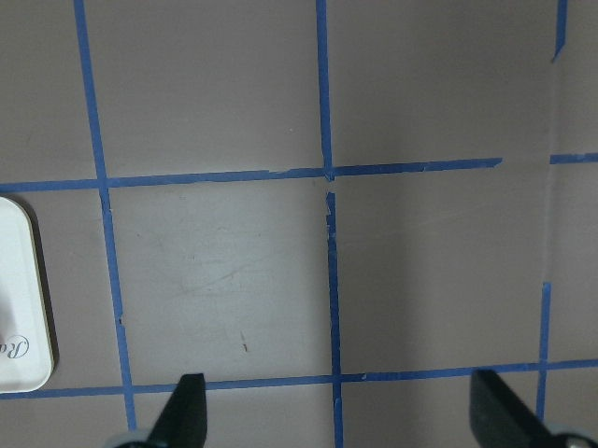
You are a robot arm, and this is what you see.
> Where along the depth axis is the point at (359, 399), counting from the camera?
Roughly 50.7 centimeters.
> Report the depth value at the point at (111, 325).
Roughly 48.7 centimeters.
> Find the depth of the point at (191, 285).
Roughly 48.1 centimeters.
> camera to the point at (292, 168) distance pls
Roughly 46.0 centimeters.
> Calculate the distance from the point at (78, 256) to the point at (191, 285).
Roughly 12.6 centimeters.
